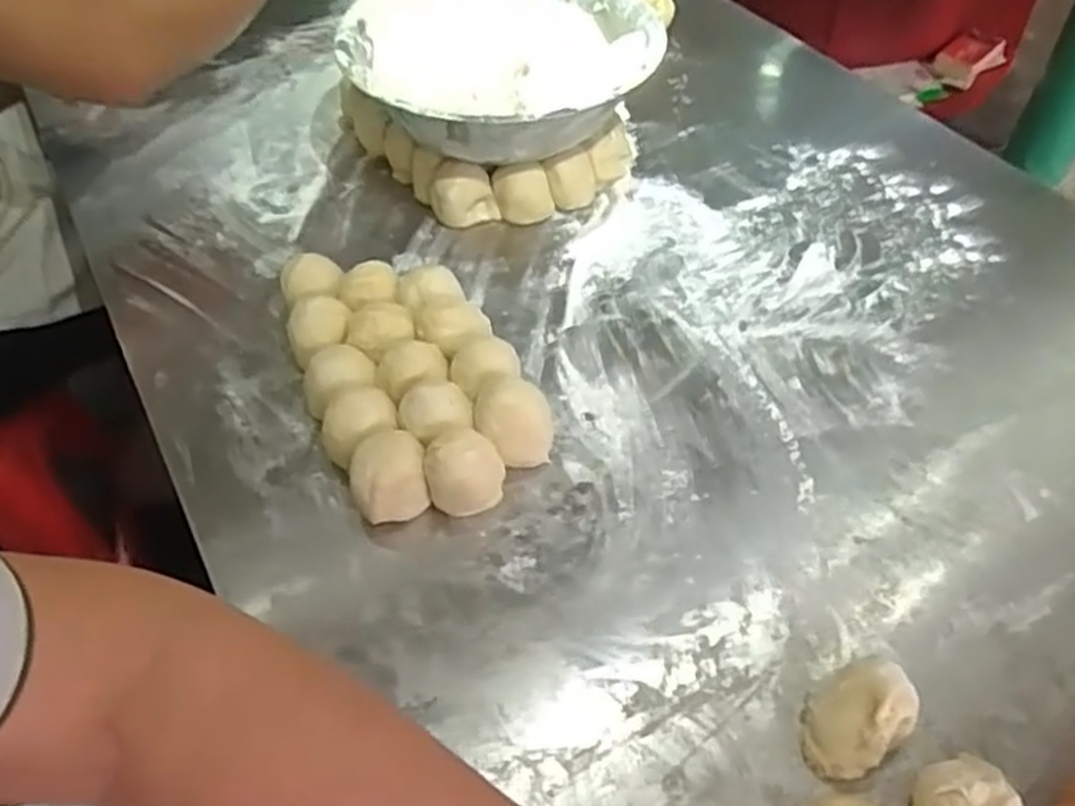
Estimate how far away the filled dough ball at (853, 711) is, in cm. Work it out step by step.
Edge pixels: (860, 659), (860, 778)
Real size ~ 6.4 cm
Size in the image = 778 - 659 = 119 px
Focal length ~ 870 px
Distance = focal length * real size / size in the image = 870 * 6.4 / 119 = 46.8 cm
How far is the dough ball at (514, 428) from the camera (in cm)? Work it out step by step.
Edge pixels: (513, 376), (514, 468)
Real size ~ 6.3 cm
Size in the image = sqrt((514 - 513)**2 + (468 - 376)**2) = 92 px
Distance = focal length * real size / size in the image = 870 * 6.3 / 92 = 59.6 cm
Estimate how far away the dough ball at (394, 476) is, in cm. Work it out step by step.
Edge pixels: (389, 429), (389, 523)
Real size ~ 6.2 cm
Size in the image = 523 - 429 = 94 px
Distance = focal length * real size / size in the image = 870 * 6.2 / 94 = 57.4 cm
